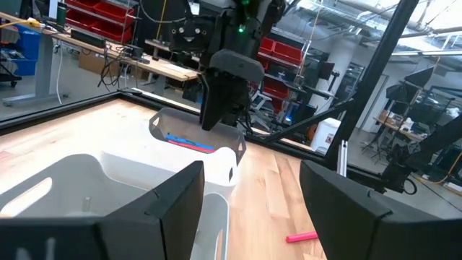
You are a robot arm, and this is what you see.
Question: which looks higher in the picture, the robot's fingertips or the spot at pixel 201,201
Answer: The robot's fingertips.

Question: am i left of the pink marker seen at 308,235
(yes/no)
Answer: Yes

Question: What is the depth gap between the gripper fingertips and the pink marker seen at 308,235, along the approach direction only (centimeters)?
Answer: 21.7 centimeters forward.

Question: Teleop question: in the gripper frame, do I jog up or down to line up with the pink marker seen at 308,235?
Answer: Down.

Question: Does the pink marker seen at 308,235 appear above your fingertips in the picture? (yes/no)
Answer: No.

